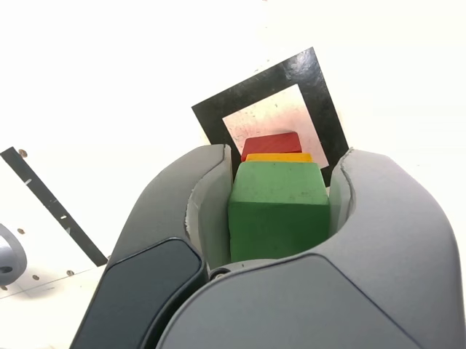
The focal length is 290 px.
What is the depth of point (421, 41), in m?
0.182
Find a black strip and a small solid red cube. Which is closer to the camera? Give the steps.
Black strip: pixel (10, 155), depth ~ 26.5 cm
Small solid red cube: pixel (282, 143), depth ~ 20.2 cm
Compare the depths: 20.2 < 26.5
Closer to the camera: small solid red cube
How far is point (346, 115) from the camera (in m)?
0.208
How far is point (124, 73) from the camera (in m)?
0.216
